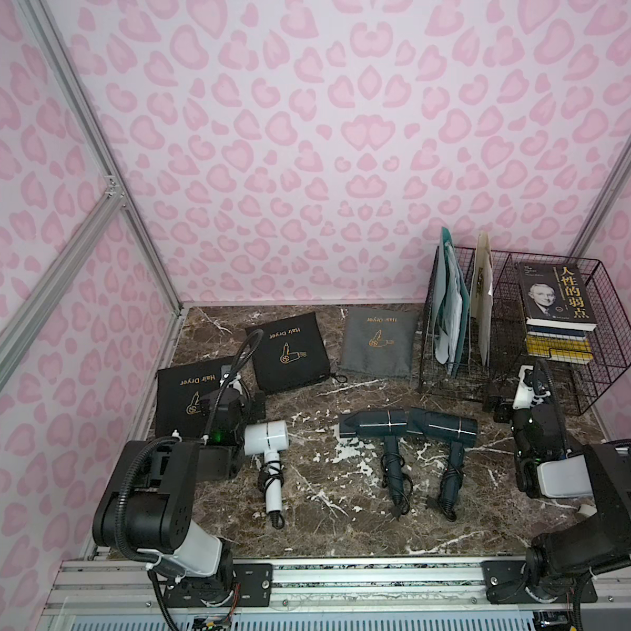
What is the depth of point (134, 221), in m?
1.011
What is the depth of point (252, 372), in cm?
107.7
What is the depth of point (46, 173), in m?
0.756
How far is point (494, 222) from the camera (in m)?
1.072
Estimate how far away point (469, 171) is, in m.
0.959
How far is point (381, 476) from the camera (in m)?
0.884
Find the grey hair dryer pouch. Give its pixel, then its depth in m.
(375, 341), 1.135 m
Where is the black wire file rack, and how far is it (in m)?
(547, 329), 0.888 m
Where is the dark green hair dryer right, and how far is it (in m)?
(460, 429), 0.893 m
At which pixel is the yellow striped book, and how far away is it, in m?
(569, 344), 0.972 m
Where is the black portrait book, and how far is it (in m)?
(553, 295), 0.935 m
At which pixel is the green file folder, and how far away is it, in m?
(451, 332), 0.921 m
